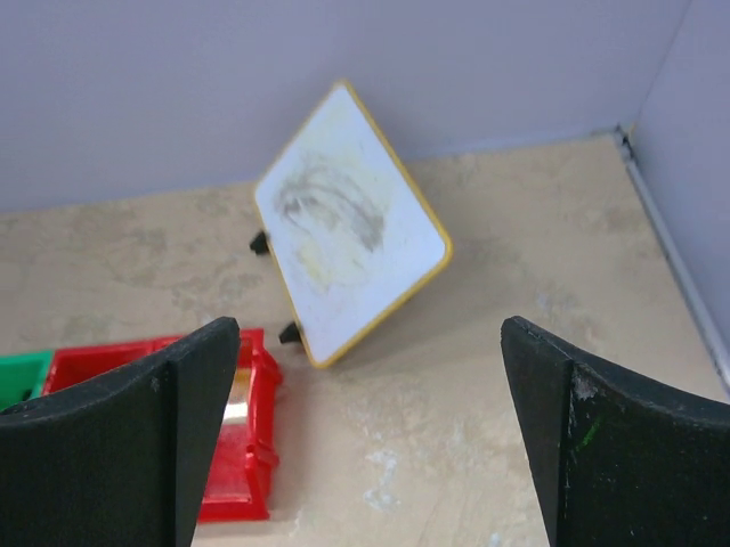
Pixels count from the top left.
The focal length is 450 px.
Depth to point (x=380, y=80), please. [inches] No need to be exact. The camera is 22 in from point (x=380, y=80).
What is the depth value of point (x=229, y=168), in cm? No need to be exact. 68 cm from the camera.
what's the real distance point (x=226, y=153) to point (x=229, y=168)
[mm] approx 29 mm
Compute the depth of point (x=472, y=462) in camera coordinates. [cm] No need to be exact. About 45 cm.
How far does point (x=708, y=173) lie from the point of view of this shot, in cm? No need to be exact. Its depth is about 49 cm.
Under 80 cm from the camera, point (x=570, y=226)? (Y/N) Y
